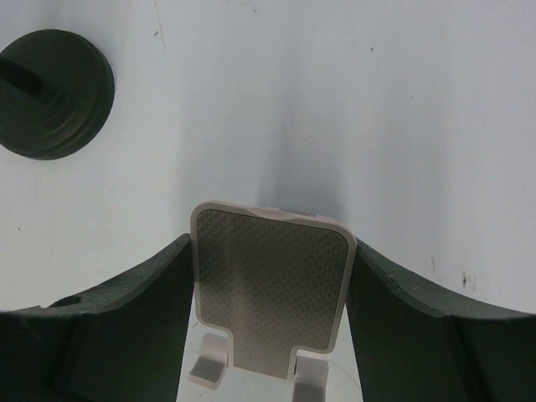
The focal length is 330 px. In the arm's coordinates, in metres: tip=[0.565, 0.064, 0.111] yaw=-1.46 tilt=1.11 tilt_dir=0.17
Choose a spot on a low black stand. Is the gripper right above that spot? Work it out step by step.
Low black stand: at (56, 77)
Where the gripper would land: (269, 240)
Error right in the picture ≈ -0.182 m
Error up in the picture ≈ 0.142 m
Picture right, in the arm's axes = (cos(yaw), sin(yaw)) = (cos(-1.46), sin(-1.46)) = (0.111, -0.994)
Picture up, in the arm's axes = (-sin(yaw), cos(yaw)) = (0.994, 0.111)
Move = error right · picture right + error up · picture up = -0.182 · (0.111, -0.994) + 0.142 · (0.994, 0.111) = (0.121, 0.197) m
Goal = tip + move = (0.565, 0.064) + (0.121, 0.197) = (0.686, 0.261) m
Length of the move = √(0.121² + 0.197²) = 0.231 m
Lined up (within 0.02 m)? 0.231 ≥ 0.02, so no
